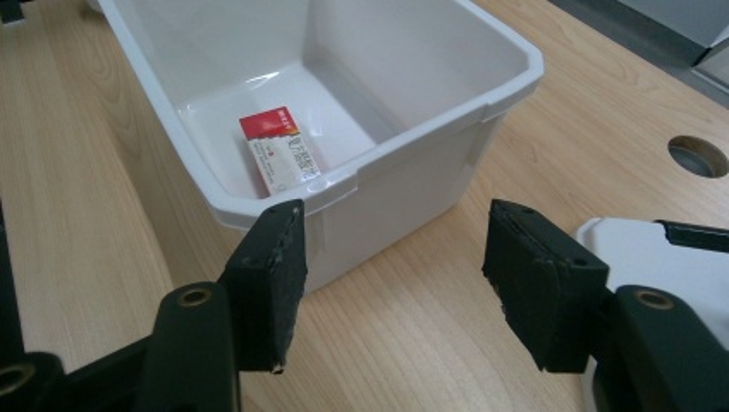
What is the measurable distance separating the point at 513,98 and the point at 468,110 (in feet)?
0.096

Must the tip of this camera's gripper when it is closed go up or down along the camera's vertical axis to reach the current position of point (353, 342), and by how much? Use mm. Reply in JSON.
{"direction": "down", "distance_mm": 79}

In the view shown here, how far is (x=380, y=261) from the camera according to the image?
26.4 centimetres

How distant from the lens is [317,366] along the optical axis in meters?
0.226

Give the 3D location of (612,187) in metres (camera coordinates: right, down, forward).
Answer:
(0.207, -0.015, 0.309)

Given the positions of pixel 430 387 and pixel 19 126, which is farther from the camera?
pixel 19 126

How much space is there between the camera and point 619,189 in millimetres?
308

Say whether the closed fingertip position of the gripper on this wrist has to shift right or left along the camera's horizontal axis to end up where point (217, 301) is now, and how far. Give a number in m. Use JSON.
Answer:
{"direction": "left", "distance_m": 0.035}

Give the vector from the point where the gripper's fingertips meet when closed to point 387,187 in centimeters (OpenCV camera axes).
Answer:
(0.3, -1.5, 7.2)

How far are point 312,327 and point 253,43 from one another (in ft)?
0.836

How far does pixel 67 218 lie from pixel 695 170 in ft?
1.721

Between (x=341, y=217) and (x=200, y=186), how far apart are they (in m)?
0.064

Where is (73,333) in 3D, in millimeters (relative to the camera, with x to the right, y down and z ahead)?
(-182, 81, 232)

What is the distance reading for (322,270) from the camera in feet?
0.726

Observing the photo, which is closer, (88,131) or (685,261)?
(685,261)

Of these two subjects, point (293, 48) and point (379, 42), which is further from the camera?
point (293, 48)

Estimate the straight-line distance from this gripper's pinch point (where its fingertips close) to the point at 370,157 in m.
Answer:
0.046

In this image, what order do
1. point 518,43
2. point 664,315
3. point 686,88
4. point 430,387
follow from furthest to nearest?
1. point 686,88
2. point 430,387
3. point 518,43
4. point 664,315

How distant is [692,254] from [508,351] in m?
0.139

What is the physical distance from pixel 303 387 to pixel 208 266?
0.104 metres

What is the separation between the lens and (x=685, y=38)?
1.429 m

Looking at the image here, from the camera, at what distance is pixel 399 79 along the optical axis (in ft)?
0.994

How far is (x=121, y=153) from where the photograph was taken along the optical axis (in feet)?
1.021

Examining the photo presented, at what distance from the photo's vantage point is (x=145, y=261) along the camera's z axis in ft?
0.851

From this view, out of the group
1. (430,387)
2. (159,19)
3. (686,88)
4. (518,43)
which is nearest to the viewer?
(518,43)

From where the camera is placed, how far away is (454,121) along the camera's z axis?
166mm

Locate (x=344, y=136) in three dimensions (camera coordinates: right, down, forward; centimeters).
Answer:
(-1.7, -6.0, 32.5)
